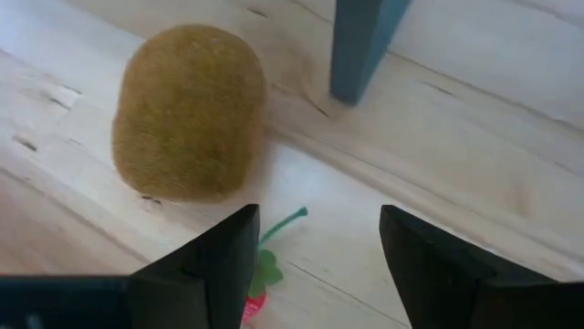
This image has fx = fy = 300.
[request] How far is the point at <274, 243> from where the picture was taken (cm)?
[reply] about 13.4 centimetres
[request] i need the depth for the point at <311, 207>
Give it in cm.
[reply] about 13.8 centimetres
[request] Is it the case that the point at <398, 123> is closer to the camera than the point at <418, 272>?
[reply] no
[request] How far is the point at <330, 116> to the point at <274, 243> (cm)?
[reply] about 6.8 centimetres
